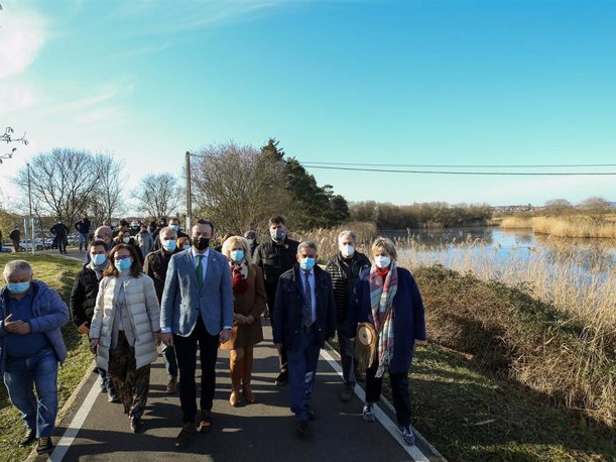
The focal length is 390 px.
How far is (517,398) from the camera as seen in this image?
5200 mm

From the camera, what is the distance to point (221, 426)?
3.84 meters

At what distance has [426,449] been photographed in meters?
3.52

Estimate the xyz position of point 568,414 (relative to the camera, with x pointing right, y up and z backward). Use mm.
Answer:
(3420, -2408, -5245)

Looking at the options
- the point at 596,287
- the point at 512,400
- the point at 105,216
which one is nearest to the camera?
the point at 512,400

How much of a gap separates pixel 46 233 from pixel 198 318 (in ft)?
192

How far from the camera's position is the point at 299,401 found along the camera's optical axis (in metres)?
3.82

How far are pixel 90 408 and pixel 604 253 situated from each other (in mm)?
11112

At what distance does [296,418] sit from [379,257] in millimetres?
1840

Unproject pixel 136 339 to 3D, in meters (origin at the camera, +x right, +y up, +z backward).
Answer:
(-1.65, -1.04, -3.78)

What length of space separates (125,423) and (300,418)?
5.73ft

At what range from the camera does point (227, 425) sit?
12.7 feet

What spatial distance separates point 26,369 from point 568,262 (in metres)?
9.94

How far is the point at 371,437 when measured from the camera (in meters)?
3.70

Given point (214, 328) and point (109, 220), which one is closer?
point (214, 328)

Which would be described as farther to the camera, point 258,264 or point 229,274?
point 258,264

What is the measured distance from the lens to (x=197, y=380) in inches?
198

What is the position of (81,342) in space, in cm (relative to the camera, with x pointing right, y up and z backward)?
(-398, -195, -687)

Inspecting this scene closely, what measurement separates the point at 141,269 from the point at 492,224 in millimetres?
50473

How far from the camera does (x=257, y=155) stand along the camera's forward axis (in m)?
25.8

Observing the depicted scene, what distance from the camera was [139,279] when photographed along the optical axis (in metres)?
3.87

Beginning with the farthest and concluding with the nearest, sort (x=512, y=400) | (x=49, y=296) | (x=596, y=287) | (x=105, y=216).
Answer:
(x=105, y=216)
(x=596, y=287)
(x=512, y=400)
(x=49, y=296)

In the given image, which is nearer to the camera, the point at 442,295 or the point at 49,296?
the point at 49,296
